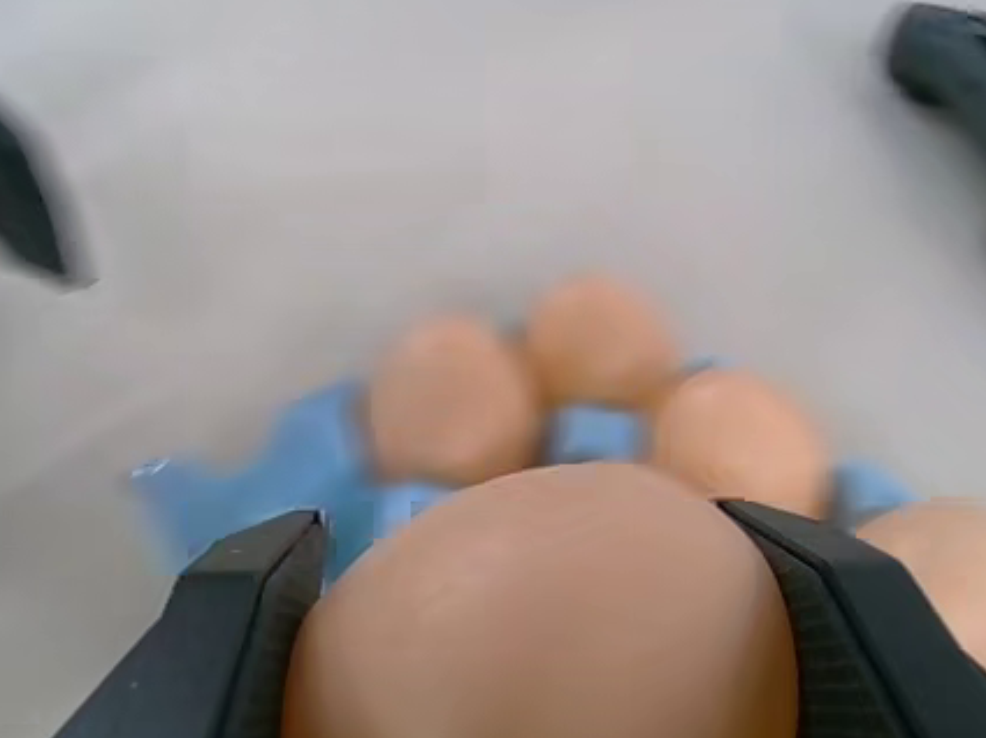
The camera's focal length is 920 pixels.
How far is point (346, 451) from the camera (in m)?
0.20
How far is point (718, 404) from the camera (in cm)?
21.2
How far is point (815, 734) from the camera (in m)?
0.07
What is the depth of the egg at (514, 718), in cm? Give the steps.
Actual size ≈ 4.3 cm
Opposite edges: (284, 718), (794, 718)
Size in pixels = 794 - 284 = 510 px
Depth = focal length · actual size / size in pixels = 920 · 4.3 / 510 = 7.8 cm
